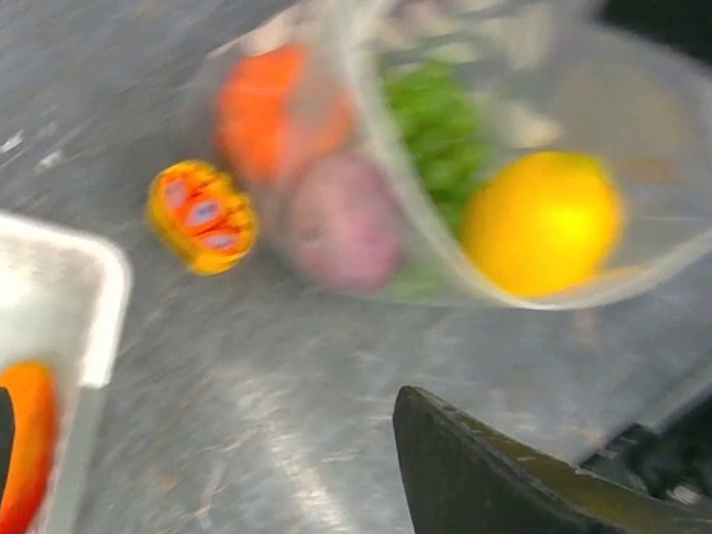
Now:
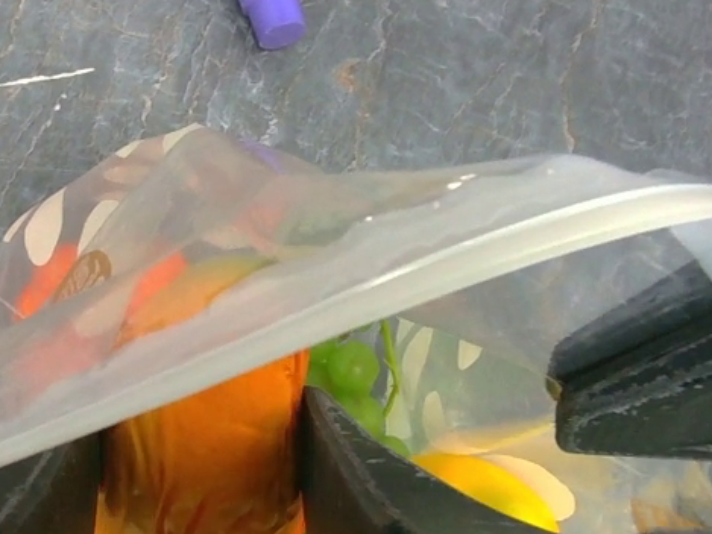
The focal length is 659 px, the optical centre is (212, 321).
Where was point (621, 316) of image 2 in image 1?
moved
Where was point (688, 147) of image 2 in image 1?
out of view
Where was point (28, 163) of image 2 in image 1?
out of view
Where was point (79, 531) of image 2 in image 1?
on the gripper
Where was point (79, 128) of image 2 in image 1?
out of view
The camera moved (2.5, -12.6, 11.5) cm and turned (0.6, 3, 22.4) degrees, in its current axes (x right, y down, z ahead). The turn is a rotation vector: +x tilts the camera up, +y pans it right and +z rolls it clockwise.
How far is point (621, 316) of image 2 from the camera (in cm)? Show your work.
In image 1: it moved, so can't triangulate
Depth by eye ≈ 8.5 cm
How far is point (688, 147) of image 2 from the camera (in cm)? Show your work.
In image 1: out of view, so can't triangulate
Depth by eye ≈ 38.1 cm
